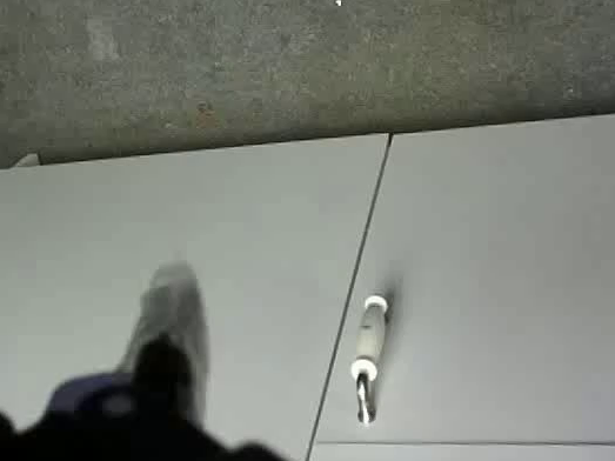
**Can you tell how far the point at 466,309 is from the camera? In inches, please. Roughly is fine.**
27 inches.

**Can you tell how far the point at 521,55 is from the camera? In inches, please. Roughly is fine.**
44 inches.

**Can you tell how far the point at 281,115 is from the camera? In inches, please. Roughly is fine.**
47 inches.

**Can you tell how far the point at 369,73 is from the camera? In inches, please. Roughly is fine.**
46 inches.

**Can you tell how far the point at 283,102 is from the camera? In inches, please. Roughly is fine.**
47 inches.

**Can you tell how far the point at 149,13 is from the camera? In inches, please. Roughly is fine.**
46 inches.

